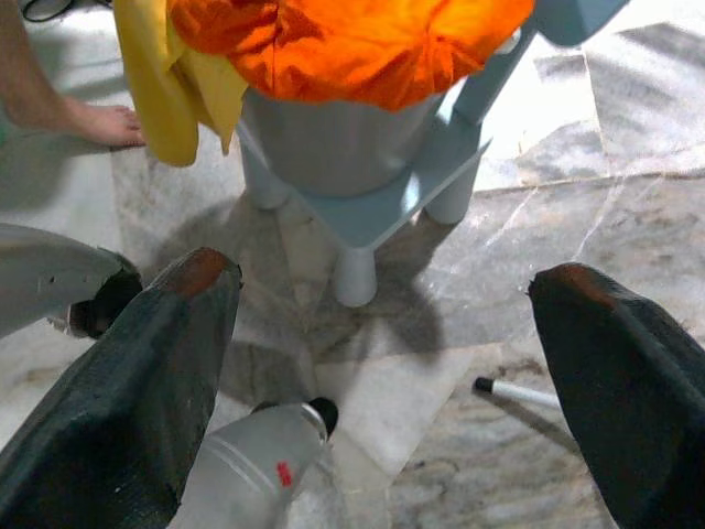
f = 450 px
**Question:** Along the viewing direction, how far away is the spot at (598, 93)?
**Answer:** 936 mm

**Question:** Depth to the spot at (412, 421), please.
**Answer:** 770 mm

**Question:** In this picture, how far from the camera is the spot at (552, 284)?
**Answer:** 94 mm

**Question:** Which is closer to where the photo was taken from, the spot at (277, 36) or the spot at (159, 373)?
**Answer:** the spot at (159, 373)

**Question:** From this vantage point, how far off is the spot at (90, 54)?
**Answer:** 954 mm

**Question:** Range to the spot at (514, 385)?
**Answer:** 755 mm

